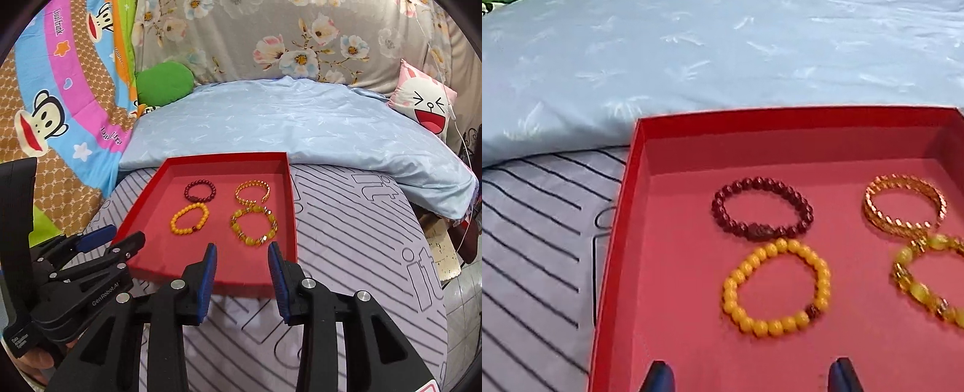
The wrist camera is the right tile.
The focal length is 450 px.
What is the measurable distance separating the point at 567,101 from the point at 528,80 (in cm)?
8.3

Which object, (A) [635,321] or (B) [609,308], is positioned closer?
(B) [609,308]

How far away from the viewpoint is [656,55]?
1.408 feet

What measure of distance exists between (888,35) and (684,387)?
1.440ft

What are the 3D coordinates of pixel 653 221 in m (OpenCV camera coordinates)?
(-0.046, 0.017, 0.293)

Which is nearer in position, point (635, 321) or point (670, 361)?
point (670, 361)

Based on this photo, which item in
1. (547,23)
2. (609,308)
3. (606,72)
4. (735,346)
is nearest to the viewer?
(609,308)

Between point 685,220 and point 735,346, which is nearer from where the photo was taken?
point 735,346

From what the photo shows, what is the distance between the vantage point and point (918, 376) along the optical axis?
0.192 meters

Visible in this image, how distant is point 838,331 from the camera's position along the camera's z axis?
21.9 cm

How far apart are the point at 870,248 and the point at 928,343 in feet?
0.240

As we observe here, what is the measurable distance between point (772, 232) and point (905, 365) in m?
0.113

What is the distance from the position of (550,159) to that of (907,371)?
0.315 meters

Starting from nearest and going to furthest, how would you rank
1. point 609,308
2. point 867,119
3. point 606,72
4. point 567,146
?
point 609,308 → point 867,119 → point 567,146 → point 606,72

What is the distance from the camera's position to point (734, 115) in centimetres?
31.0

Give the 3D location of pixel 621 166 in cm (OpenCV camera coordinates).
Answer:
(-8.0, -2.4, 34.6)

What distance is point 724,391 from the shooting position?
196mm

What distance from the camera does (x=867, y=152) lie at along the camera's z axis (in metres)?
0.330

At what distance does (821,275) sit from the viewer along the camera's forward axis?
24.3 cm

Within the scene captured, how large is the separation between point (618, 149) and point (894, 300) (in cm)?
24.2

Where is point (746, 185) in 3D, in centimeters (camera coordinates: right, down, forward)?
(1.6, -0.7, 31.2)

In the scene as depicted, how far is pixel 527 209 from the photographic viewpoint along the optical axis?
316 millimetres

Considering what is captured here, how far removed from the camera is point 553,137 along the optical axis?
0.344 m
